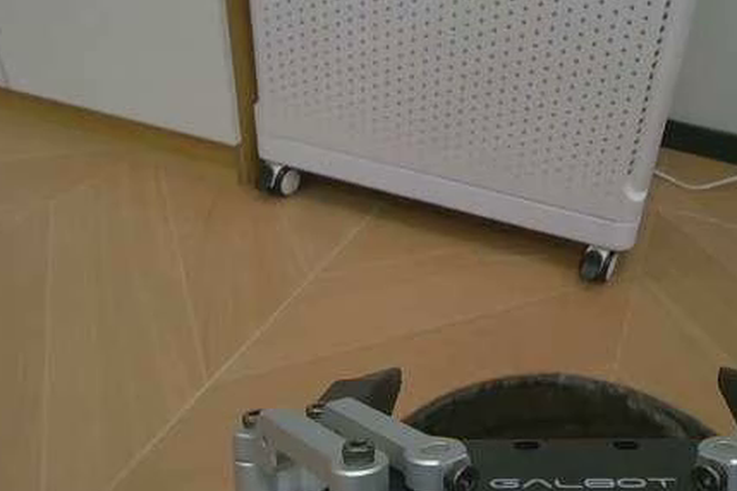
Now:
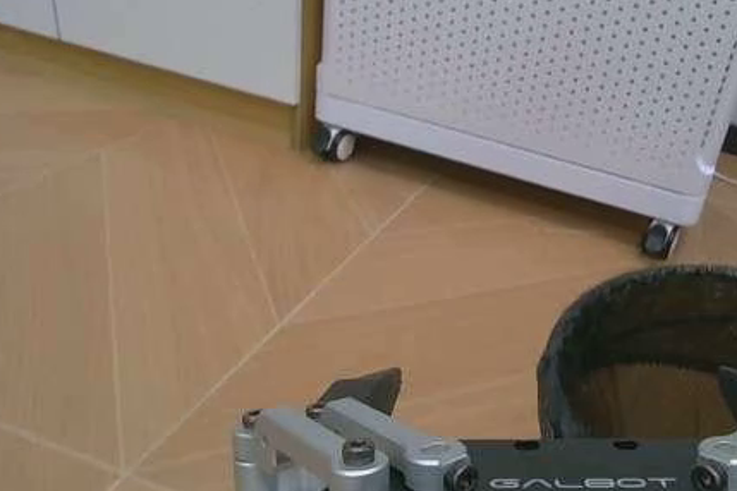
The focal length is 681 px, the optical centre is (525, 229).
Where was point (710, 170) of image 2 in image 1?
[640, 195]
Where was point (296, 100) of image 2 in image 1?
[237, 140]
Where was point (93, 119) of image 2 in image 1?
[45, 167]
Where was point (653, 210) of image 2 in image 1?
[588, 237]
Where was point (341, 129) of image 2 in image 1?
[283, 166]
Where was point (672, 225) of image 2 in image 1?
[607, 251]
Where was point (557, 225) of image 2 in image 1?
[499, 252]
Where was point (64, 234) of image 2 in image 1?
[7, 299]
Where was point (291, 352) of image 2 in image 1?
[217, 413]
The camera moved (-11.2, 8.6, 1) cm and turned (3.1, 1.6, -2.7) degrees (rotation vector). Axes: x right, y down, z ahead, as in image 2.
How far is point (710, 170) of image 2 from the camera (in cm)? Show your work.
Match in image 1: (640, 195)
Lens distortion: small
With the camera's turn undone = (640, 195) rotated by (-3.1, -1.6, 2.7) degrees = (621, 237)
Disparity in x = 621 − 710 = -89 px
Pixels from centre = 621 − 525 = 96 px
Depth = (focal length × move right − pixels from centre × move ahead) ÷ disparity = (681 × (-11.2) − 96 × 1) ÷ (-89) = (-7627.2 − 96) ÷ (-89) = -7723.2 ÷ (-89) = 86.8 cm
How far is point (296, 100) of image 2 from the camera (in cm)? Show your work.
Match in image 1: (237, 140)
Lens distortion: small
With the camera's turn undone = (237, 140) rotated by (-3.1, -1.6, 2.7) degrees = (220, 162)
Disparity in x = 220 − 296 = -76 px
Pixels from centre = 220 − 525 = -305 px
Depth = (focal length × move right − pixels from centre × move ahead) ÷ disparity = (681 × (-11.2) − (-305) × 1) ÷ (-76) = (-7627.2 − (-305)) ÷ (-76) = -7322.2 ÷ (-76) = 96.3 cm
